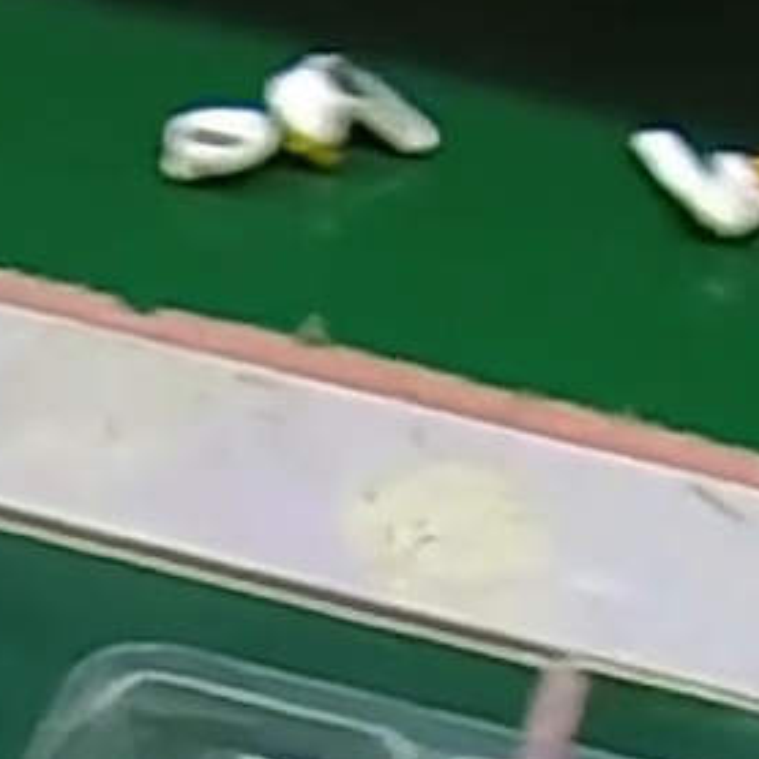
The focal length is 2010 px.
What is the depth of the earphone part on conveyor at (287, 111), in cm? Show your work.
Opposite edges: (157, 159), (436, 123)
True size ≈ 5.3 cm
Apparent size = √((436 - 157)² + (159 - 123)²) = 281 px
Depth = focal length × true size / apparent size = 2010 × 5.3 / 281 = 37.9 cm
